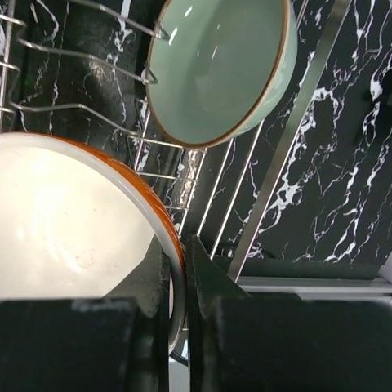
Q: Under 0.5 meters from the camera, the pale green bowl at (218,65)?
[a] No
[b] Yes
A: [b] Yes
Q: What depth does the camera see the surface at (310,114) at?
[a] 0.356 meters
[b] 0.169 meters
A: [a] 0.356 meters
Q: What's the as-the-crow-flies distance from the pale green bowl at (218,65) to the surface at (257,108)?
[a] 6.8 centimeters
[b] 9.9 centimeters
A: [a] 6.8 centimeters
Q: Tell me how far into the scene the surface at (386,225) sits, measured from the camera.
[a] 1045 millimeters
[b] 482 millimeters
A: [b] 482 millimeters
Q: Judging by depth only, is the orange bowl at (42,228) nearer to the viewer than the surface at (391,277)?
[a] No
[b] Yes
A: [b] Yes
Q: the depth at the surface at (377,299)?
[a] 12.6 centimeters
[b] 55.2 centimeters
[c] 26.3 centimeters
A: [b] 55.2 centimeters
